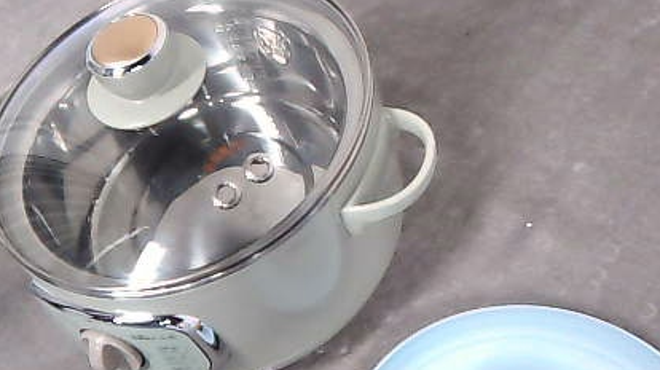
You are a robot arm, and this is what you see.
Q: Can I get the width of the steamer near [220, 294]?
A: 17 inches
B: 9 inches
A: B
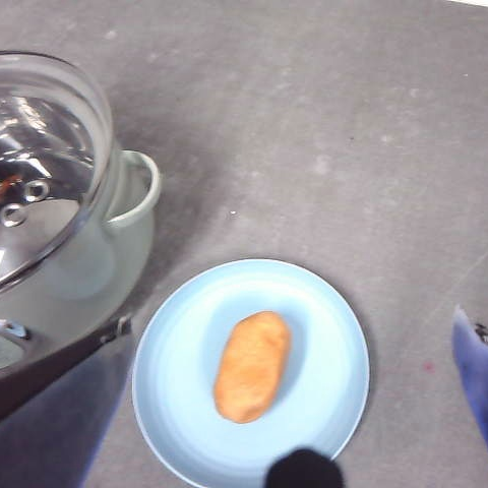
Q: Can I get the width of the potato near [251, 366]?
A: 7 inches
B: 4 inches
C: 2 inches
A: C
